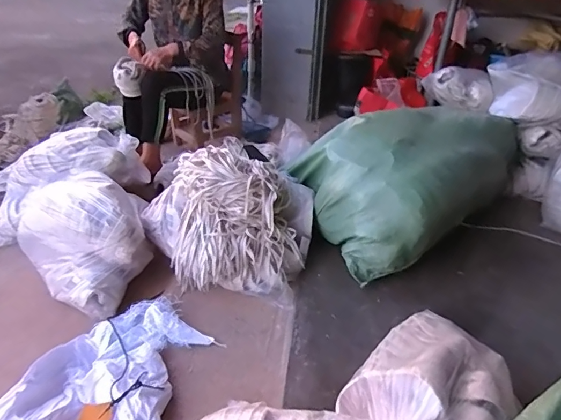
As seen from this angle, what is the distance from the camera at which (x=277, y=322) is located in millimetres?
1227

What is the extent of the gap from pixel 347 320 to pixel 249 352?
0.938 feet

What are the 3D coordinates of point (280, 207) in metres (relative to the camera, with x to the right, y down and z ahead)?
(0.001, -0.010, 1.444)

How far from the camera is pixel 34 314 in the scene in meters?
1.27

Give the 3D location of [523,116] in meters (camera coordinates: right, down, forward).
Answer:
(0.966, -0.372, 1.696)

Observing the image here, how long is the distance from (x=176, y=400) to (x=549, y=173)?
1.69 m

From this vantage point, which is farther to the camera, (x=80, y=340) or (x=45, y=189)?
(x=45, y=189)

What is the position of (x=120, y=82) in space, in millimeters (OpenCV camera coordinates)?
(-689, -550, 1837)

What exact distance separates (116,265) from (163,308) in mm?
203

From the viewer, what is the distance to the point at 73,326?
120.4 centimetres

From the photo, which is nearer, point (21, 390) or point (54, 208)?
point (21, 390)

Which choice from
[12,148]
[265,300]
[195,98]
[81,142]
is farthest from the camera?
[12,148]

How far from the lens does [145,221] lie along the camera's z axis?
137.3cm

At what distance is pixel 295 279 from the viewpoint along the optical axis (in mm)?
1370

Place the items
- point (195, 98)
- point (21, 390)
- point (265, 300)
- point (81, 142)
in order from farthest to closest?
1. point (195, 98)
2. point (81, 142)
3. point (265, 300)
4. point (21, 390)

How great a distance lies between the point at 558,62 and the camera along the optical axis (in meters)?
1.82

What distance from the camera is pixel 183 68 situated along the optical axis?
194.3 cm

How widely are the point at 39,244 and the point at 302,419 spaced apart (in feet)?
3.26

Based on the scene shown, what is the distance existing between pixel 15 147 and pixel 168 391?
1965mm

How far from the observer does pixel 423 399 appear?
77.3cm

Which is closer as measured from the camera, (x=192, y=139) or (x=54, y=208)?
(x=54, y=208)

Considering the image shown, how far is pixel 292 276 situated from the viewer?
1.36m

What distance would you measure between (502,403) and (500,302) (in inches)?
22.43
